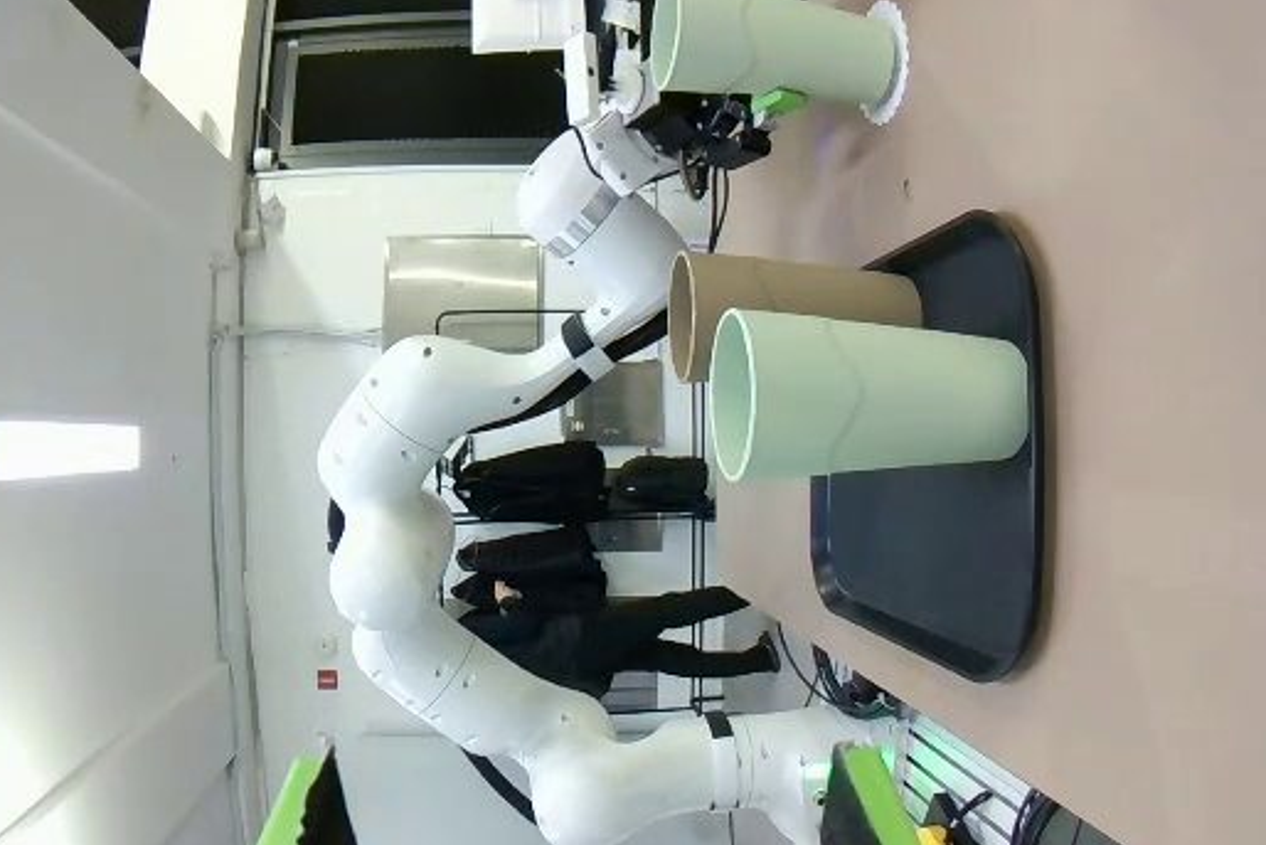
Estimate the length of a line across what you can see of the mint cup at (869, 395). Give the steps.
Physical size ~ 7.2 cm
Opposite edges: (869, 323), (869, 469)
Apparent size = 469 - 323 = 146 px
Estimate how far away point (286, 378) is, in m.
4.494
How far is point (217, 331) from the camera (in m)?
4.263
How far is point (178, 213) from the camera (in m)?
3.705
